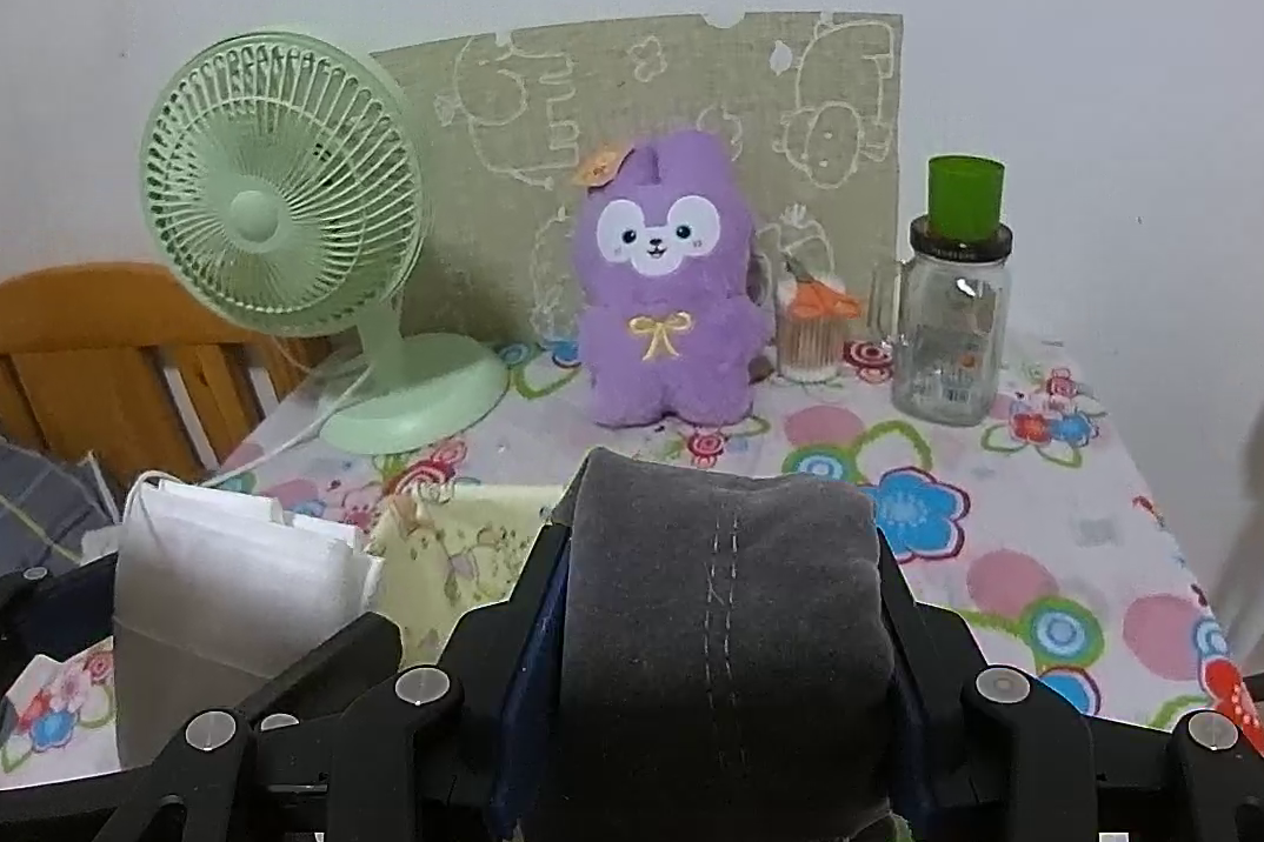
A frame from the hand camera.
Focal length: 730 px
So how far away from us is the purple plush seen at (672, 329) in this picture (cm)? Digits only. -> 50.6
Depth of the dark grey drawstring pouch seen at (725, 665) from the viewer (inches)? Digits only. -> 3.3
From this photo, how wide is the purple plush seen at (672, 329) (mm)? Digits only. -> 122
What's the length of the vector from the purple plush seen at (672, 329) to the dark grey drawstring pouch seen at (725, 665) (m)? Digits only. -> 0.427
